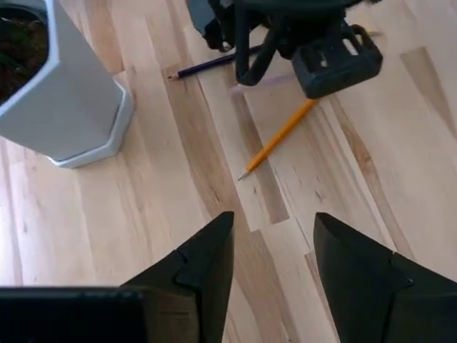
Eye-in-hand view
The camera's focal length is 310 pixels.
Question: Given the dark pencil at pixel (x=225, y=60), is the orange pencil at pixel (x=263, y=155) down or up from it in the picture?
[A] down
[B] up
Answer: [A]

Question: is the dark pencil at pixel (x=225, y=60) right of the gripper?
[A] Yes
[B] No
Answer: [B]

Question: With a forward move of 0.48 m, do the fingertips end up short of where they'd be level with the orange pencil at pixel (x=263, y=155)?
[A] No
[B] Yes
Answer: [A]

